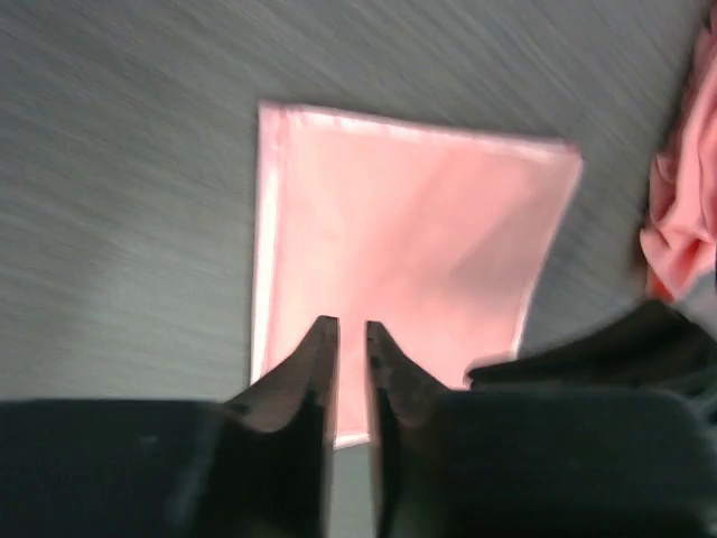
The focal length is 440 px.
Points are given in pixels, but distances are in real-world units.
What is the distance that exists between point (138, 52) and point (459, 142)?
0.641 feet

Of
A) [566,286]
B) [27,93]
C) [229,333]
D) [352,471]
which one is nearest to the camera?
[27,93]

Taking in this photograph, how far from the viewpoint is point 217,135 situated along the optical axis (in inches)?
9.14

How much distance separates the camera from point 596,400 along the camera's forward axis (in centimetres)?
3.5

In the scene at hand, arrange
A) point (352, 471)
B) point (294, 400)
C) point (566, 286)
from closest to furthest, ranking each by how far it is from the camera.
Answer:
1. point (294, 400)
2. point (352, 471)
3. point (566, 286)

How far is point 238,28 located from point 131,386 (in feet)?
0.682

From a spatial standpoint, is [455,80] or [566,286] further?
[566,286]

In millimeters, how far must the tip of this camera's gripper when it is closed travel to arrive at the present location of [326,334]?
25

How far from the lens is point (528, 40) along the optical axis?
0.294 m

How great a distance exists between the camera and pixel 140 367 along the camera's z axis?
10.14 inches

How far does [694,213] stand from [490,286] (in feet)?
0.677

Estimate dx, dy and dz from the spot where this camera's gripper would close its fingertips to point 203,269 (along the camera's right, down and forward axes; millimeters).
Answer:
(-87, -19, 104)

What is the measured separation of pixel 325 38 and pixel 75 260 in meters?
0.176

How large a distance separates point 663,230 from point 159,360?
17.03 inches

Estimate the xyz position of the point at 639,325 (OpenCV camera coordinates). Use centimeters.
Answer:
(15.7, 3.0, 24.4)

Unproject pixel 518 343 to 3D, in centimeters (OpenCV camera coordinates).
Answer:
(14.3, 6.5, 39.6)

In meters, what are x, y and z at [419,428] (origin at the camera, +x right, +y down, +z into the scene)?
(0.004, 0.012, 0.033)

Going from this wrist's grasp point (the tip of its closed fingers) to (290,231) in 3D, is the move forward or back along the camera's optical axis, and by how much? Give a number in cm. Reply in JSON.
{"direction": "forward", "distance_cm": 11.7}

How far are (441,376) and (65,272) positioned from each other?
10.90 inches

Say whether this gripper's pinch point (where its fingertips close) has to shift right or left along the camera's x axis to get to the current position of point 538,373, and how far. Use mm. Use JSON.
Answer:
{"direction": "right", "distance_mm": 105}

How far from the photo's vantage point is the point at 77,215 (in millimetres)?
217

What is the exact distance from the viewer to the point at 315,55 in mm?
239

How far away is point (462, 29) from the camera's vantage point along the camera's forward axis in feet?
0.889

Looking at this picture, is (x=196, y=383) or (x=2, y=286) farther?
(x=196, y=383)

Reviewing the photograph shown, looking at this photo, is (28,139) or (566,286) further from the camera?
(566,286)

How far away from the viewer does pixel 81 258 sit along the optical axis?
224 mm

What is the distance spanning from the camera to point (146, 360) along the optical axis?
0.844ft
